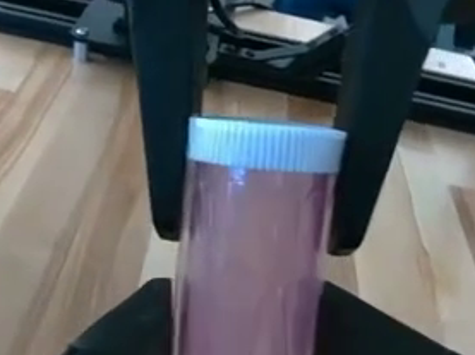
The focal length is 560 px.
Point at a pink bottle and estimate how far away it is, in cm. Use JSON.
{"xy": [264, 163], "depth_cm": 8.9}
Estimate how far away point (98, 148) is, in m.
0.41
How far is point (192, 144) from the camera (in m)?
0.10
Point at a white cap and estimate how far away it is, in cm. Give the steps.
Position in the image: (234, 143)
Endpoints: (190, 138), (342, 151)
Span in the image = sqrt((342 - 190)^2 + (151 - 138)^2) = 153 px
Physical span: about 2.6 cm
Distance from the camera = focal length * physical span / span in the image = 560 * 2.6 / 153 = 9.5 cm
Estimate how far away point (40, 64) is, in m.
0.48
